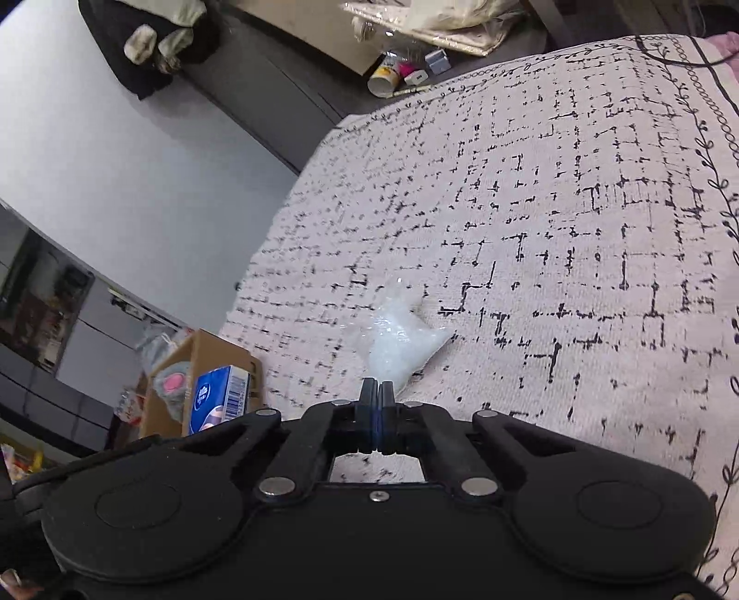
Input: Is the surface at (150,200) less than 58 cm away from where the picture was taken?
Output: No
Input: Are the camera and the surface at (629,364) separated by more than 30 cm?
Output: No
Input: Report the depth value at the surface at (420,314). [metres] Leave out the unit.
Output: 0.272
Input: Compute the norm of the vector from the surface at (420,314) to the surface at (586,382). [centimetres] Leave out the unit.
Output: 14.2
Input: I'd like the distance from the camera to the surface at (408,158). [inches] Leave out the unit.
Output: 16.0
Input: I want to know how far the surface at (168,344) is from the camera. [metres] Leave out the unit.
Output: 1.304
